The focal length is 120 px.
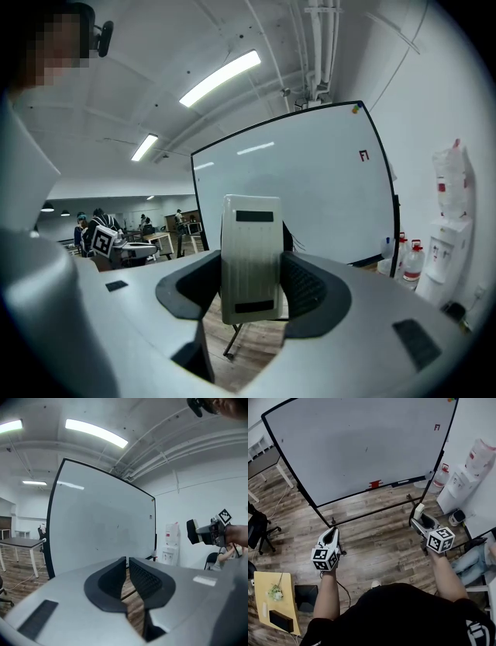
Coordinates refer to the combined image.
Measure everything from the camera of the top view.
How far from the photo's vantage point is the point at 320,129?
0.529 metres

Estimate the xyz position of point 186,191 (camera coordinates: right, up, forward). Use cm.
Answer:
(-310.0, 21.7, 539.9)

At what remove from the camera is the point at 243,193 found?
685 millimetres

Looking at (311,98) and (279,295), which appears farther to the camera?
(311,98)

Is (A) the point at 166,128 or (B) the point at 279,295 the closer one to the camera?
(B) the point at 279,295

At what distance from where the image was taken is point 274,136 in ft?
2.024

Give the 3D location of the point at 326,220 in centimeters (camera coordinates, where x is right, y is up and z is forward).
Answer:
(40.0, -12.9, 53.2)

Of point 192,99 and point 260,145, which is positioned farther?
point 192,99

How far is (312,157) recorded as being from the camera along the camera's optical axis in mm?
553

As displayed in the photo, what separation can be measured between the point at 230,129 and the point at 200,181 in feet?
10.568

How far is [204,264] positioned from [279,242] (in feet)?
0.208

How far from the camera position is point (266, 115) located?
9.579 feet

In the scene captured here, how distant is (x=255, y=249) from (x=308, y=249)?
24.28 inches

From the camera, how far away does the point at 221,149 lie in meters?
0.735

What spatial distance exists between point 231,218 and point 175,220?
19.750ft

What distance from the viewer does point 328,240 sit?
0.527 m

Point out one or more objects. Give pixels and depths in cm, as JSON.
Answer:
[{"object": "eraser", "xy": [250, 257], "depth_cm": 9.3}]

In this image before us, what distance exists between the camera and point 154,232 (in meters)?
3.958
